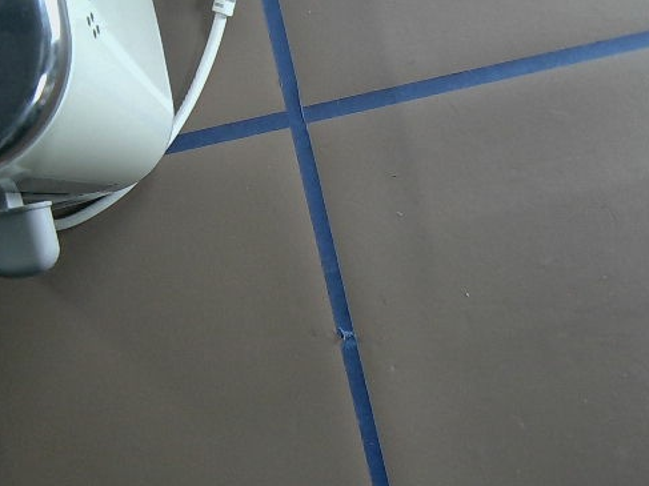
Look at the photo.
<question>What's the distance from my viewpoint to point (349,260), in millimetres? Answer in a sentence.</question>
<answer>Measured from the camera, point (349,260) is 370 mm away.</answer>
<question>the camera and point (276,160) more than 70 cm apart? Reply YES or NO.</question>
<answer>NO</answer>
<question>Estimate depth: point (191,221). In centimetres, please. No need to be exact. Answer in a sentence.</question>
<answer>In camera coordinates, point (191,221) has a depth of 37 cm.</answer>
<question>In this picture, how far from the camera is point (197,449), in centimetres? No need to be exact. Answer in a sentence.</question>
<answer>The depth of point (197,449) is 37 cm.</answer>
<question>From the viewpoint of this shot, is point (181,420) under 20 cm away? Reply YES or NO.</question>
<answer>NO</answer>
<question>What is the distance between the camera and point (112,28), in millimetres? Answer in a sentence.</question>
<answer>The z-distance from the camera to point (112,28) is 240 mm.</answer>
